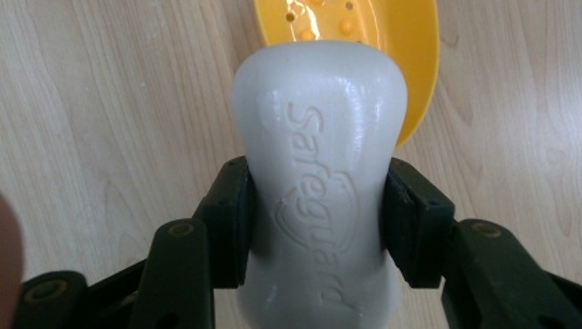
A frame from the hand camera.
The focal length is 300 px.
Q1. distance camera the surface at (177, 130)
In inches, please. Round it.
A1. Around 7 inches.

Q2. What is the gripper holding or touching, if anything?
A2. It is holding a white bar of soap with Safeguard stamped on it.

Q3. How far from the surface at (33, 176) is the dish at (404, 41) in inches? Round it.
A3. Just about 8 inches.

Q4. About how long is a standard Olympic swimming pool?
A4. A standard Olympic swimming pool is 50 metres long.

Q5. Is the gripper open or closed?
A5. Closed around an object.

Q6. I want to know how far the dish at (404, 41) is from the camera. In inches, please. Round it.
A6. The camera is 6 inches from the dish at (404, 41).

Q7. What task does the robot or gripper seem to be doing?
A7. It seems to be moving a bar of soap to or from a dish.

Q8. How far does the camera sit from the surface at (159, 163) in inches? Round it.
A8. The surface at (159, 163) sits about 7 inches away.

